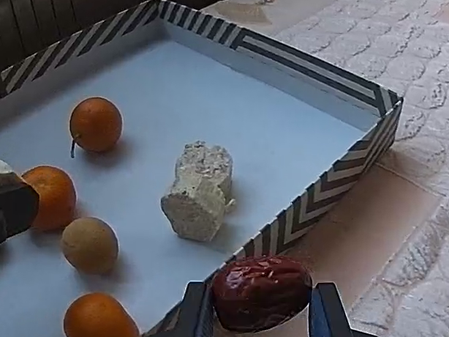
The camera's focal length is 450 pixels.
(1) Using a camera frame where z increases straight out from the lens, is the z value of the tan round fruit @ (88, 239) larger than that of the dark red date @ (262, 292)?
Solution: yes
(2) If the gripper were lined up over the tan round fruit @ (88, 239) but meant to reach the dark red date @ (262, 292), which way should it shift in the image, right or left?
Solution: right
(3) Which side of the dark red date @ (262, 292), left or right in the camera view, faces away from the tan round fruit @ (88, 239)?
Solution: right
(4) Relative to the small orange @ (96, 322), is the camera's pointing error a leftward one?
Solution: no
